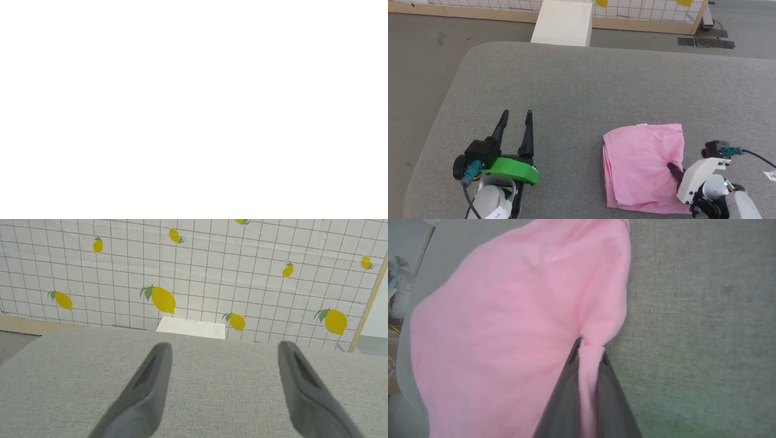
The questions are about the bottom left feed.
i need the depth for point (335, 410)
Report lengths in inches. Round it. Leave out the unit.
3
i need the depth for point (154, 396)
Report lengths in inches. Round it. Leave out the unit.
3
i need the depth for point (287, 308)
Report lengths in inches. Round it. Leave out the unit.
36
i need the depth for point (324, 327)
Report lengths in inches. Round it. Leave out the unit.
37
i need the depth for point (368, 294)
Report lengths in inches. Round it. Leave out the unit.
34
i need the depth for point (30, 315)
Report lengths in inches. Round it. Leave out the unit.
40
